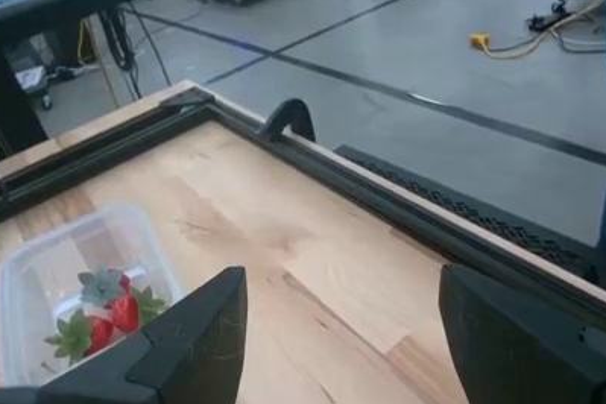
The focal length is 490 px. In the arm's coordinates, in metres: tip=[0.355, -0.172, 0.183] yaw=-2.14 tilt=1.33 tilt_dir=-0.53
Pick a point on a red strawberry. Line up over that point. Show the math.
Red strawberry: at (125, 312)
Going straight down, the gripper lands: below the image
Offset right in the image: about -0.167 m
Offset up in the image: about 0.168 m
Image right, in the arm's axes = (cos(yaw), sin(yaw)) = (cos(-2.14), sin(-2.14)) = (-0.539, -0.842)
Image up, in the arm's axes = (-sin(yaw), cos(yaw)) = (0.842, -0.539)
Move = offset right * image right + offset up * image up = -0.167 * (-0.539, -0.842) + 0.168 * (0.842, -0.539) = (0.231, 0.050) m
Target = tip + move = (0.355, -0.172) + (0.231, 0.050) = (0.586, -0.122) m
Distance to move = sqrt(0.231^2 + 0.050^2) = 0.236 m
Lined up already (within 0.02 m)? 0.236 >= 0.02, so no
